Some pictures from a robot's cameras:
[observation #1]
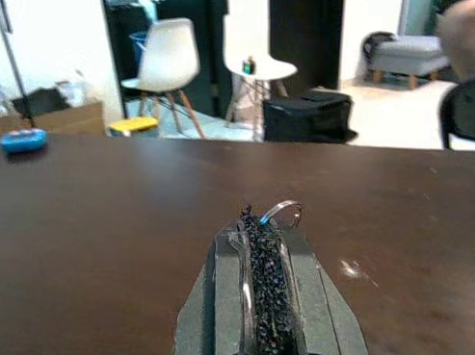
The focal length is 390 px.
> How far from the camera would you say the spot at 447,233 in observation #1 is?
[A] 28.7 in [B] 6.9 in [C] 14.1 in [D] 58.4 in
[C] 14.1 in
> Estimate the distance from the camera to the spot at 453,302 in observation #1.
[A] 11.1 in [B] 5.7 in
[A] 11.1 in
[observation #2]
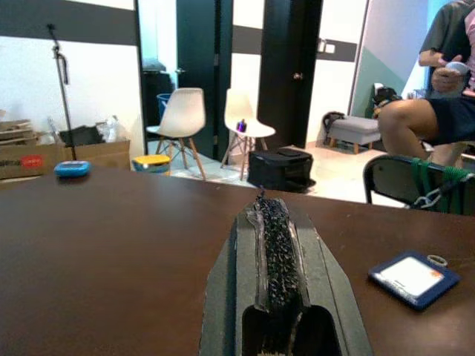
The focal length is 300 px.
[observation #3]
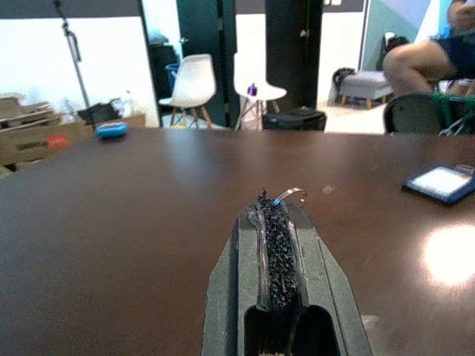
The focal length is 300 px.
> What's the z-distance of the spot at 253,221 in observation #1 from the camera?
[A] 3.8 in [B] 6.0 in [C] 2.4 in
[A] 3.8 in
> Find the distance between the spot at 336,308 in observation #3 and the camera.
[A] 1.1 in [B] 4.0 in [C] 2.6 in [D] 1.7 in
[C] 2.6 in
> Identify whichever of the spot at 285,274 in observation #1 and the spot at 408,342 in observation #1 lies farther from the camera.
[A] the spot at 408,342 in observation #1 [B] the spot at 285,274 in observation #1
[A] the spot at 408,342 in observation #1
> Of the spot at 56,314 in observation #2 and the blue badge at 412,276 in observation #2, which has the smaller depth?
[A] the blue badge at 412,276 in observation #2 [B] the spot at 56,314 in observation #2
[B] the spot at 56,314 in observation #2
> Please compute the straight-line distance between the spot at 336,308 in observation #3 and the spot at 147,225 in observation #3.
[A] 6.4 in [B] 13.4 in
[B] 13.4 in
